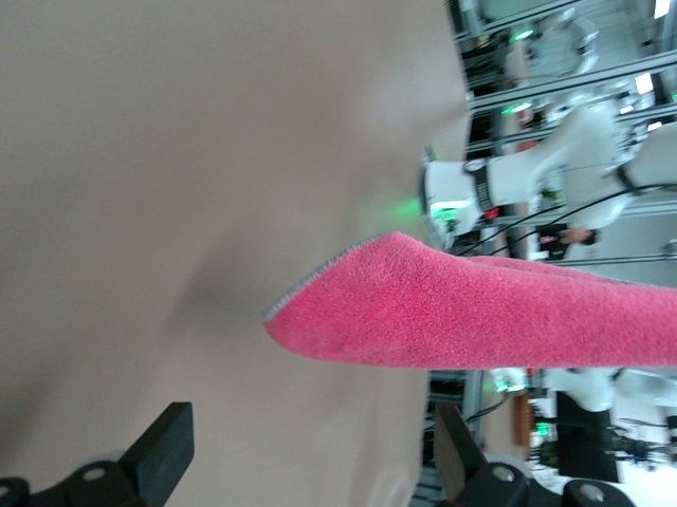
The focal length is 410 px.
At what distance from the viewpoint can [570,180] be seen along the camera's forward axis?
2.757 feet

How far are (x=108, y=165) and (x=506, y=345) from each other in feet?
1.03

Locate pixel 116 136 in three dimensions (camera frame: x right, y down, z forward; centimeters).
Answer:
(-17.7, -9.5, 32.0)

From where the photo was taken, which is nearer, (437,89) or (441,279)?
(441,279)

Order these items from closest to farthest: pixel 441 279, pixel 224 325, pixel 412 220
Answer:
pixel 441 279 < pixel 224 325 < pixel 412 220

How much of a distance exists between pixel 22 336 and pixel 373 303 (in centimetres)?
22.2

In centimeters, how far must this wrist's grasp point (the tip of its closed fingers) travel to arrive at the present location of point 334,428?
44.4

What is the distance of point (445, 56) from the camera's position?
130.7cm

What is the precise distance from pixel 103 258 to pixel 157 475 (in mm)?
230

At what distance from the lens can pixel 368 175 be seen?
0.72 meters

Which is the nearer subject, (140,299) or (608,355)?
(608,355)

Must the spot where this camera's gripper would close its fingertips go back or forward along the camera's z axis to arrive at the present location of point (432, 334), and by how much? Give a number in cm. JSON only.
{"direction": "forward", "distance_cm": 8.8}

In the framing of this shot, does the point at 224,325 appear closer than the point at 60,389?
No

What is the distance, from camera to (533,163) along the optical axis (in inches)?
33.99

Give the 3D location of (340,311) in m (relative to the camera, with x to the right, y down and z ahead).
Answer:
(-0.001, 0.032, 0.250)

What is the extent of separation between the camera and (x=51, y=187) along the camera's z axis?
27.6 centimetres

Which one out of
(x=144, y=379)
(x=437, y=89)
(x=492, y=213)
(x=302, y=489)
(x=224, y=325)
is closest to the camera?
(x=144, y=379)

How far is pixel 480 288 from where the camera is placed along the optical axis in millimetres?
258

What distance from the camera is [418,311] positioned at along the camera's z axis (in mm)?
252

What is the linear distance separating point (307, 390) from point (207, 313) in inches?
7.64

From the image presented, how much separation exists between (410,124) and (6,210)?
83.9 centimetres

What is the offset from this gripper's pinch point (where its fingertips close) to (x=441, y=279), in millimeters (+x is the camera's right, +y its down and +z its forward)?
(73, -49, 94)

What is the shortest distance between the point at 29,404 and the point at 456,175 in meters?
0.90

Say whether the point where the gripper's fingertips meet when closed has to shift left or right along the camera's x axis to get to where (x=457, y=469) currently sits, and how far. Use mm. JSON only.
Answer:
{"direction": "right", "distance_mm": 44}

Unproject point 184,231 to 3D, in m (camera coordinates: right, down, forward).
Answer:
(-0.142, -0.024, 0.371)

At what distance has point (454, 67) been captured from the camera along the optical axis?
1406 millimetres

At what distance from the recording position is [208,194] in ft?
1.31
